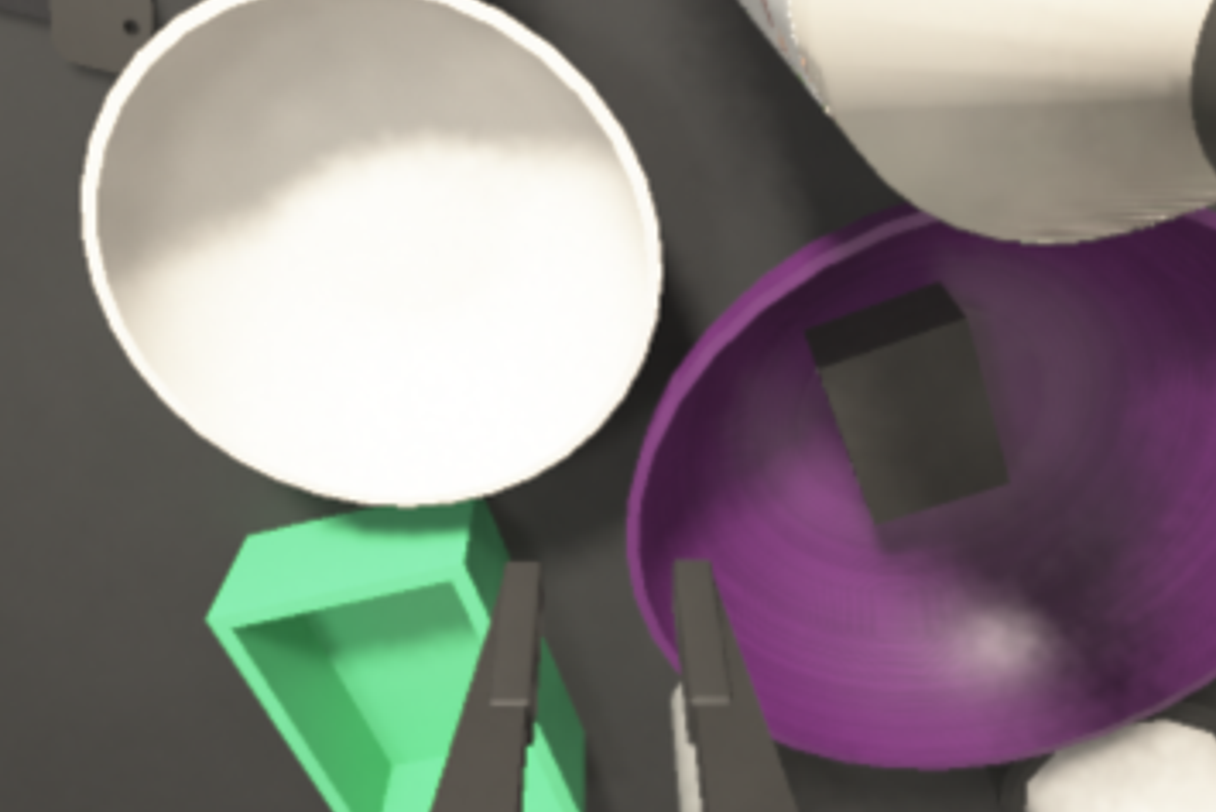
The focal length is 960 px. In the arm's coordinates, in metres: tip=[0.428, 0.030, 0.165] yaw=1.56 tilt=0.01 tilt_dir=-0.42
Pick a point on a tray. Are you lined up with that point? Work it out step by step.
Tray: pixel (385, 659)
Spot straight below the gripper: (604, 249)
Gap right in the picture ≈ -0.083 m
Gap up in the picture ≈ -0.166 m
Picture right, in the arm's axes = (cos(yaw), sin(yaw)) = (cos(1.56), sin(1.56)) = (0.011, 1.000)
Picture up, in the arm's axes = (-sin(yaw), cos(yaw)) = (-1.000, 0.011)
Move = gap right * picture right + gap up * picture up = -0.083 * (0.011, 1.000) + (-0.166) * (-1.000, 0.011) = (0.165, -0.085) m
Goal = tip + move = (0.428, 0.030) + (0.165, -0.085) = (0.593, -0.055) m
Distance to move = sqrt(0.165^2 + (-0.085)^2) = 0.186 m
Lined up (within 0.02 m)? 0.186 >= 0.02, so no
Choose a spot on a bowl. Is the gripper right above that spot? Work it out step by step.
Bowl: pixel (371, 238)
Spot straight below the gripper: (604, 249)
Gap right in the picture ≈ -0.065 m
Gap up in the picture ≈ -0.002 m
Picture right, in the arm's axes = (cos(yaw), sin(yaw)) = (cos(1.56), sin(1.56)) = (0.011, 1.000)
Picture up, in the arm's axes = (-sin(yaw), cos(yaw)) = (-1.000, 0.011)
Move = gap right * picture right + gap up * picture up = -0.065 * (0.011, 1.000) + (-0.002) * (-1.000, 0.011) = (0.001, -0.065) m
Goal = tip + move = (0.428, 0.030) + (0.001, -0.065) = (0.429, -0.035) m
Distance to move = sqrt(0.001^2 + (-0.065)^2) = 0.065 m
Lined up (within 0.02 m)? 0.065 >= 0.02, so no
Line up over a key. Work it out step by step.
Key: pixel (70, 8)
Spot straight below the gripper: (604, 249)
Gap right in the picture ≈ -0.132 m
Gap up in the picture ≈ 0.061 m
Picture right, in the arm's axes = (cos(yaw), sin(yaw)) = (cos(1.56), sin(1.56)) = (0.011, 1.000)
Picture up, in the arm's axes = (-sin(yaw), cos(yaw)) = (-1.000, 0.011)
Move = gap right * picture right + gap up * picture up = -0.132 * (0.011, 1.000) + 0.061 * (-1.000, 0.011) = (-0.062, -0.131) m
Goal = tip + move = (0.428, 0.030) + (-0.062, -0.131) = (0.366, -0.101) m
Distance to move = sqrt((-0.062)^2 + (-0.131)^2) = 0.145 m
Lined up before the move (within 0.02 m)? 0.145 >= 0.02, so no
